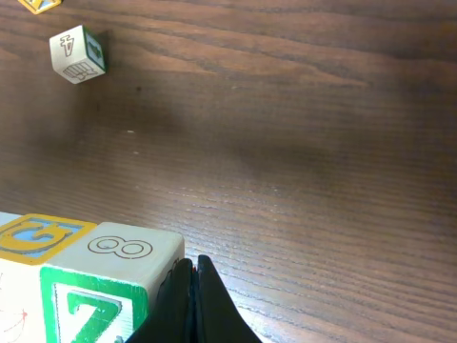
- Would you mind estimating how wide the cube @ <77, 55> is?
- 40 mm
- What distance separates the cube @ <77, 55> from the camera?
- 229 mm
